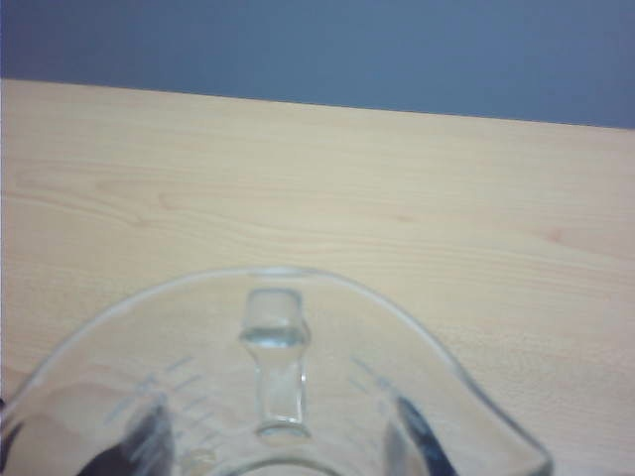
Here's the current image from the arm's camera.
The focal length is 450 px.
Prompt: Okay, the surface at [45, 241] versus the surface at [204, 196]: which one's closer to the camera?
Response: surface at [45, 241]

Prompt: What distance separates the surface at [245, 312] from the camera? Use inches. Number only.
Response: 8.9

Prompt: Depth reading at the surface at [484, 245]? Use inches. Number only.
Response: 10.8

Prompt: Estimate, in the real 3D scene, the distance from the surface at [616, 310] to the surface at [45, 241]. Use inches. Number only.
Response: 12.5

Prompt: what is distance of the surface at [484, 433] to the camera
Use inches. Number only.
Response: 7.0

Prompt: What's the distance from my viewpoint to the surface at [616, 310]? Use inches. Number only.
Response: 9.1

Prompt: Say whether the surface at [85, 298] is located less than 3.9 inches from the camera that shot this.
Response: no

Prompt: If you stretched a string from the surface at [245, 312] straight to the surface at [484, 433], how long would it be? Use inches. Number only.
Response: 4.7

